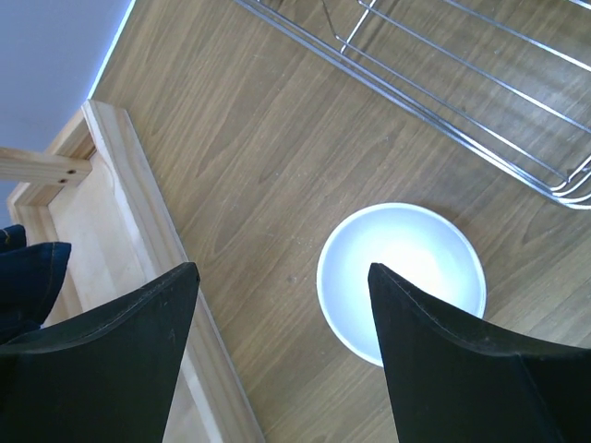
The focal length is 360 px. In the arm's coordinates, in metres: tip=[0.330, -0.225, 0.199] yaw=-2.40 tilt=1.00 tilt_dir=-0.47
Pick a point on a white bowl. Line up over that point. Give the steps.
White bowl: at (401, 235)
Where the gripper would land: (388, 254)
Error right in the picture ≈ 0.012 m
Error up in the picture ≈ 0.015 m
Picture right, in the arm's axes = (cos(yaw), sin(yaw)) = (cos(-2.40), sin(-2.40)) = (-0.737, -0.675)
Picture up, in the arm's axes = (-sin(yaw), cos(yaw)) = (0.675, -0.737)
Move = error right × picture right + error up × picture up = 0.012 × (-0.737, -0.675) + 0.015 × (0.675, -0.737) = (0.001, -0.019) m
New position = tip + move = (0.330, -0.225) + (0.001, -0.019) = (0.331, -0.244) m
Length of the move = √(0.001² + (-0.019)²) = 0.019 m
Lined up before the move (within 0.02 m)? 0.019 < 0.02, so yes
